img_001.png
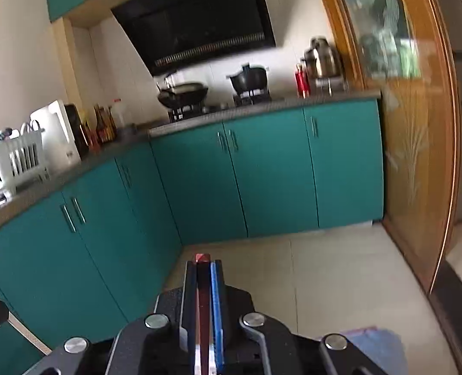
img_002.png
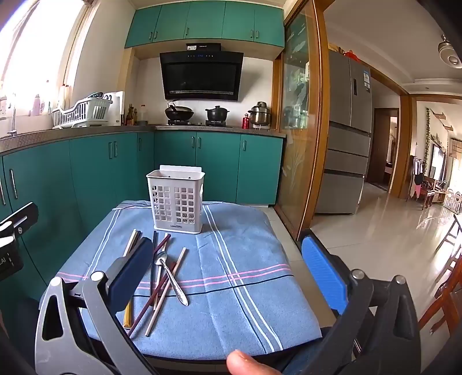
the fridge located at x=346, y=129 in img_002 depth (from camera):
1.50m
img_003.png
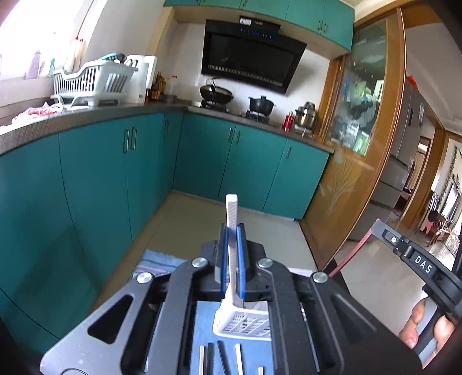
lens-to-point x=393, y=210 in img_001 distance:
1.30m
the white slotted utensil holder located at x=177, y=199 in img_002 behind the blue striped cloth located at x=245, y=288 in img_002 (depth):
0.14m
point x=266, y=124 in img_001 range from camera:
1.34m
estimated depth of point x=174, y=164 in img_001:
1.47m
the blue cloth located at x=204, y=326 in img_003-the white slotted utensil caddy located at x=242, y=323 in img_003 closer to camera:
The white slotted utensil caddy
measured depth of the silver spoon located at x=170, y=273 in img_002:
0.31m
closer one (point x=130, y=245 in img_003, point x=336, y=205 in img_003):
Point x=130, y=245 in img_003
